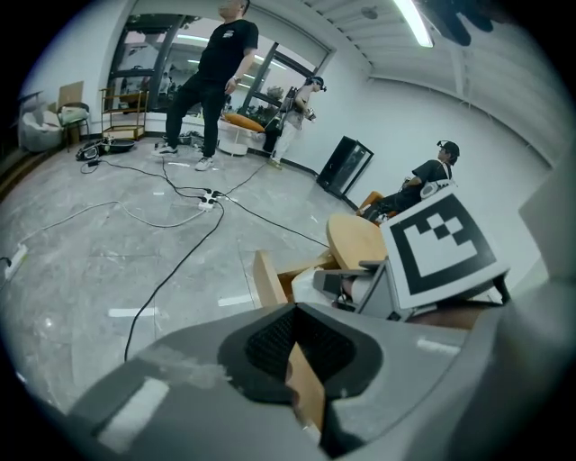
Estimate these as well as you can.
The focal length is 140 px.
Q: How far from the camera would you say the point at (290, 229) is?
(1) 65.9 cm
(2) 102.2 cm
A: 2
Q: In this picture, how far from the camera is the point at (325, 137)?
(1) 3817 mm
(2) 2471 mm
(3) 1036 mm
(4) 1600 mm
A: 2
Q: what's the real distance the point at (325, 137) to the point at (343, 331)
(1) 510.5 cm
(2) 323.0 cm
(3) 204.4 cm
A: 2
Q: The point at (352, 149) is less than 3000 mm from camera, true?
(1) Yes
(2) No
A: 1
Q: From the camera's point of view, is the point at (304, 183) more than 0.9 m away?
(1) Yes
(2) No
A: 1
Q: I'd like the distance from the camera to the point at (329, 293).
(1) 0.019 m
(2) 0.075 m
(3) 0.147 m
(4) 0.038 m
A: 3
